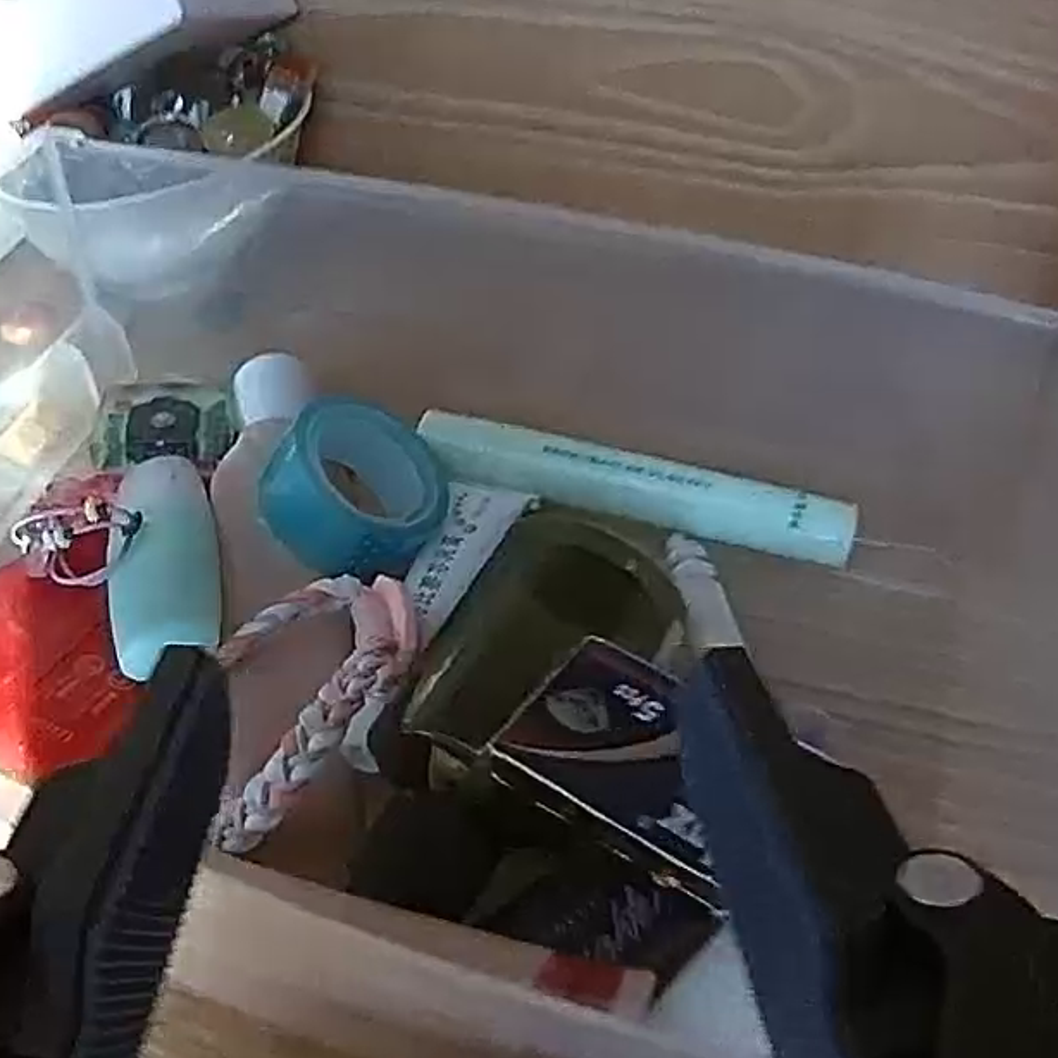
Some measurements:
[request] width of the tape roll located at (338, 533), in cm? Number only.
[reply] 3.8
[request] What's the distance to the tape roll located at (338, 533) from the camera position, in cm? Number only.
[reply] 21.9
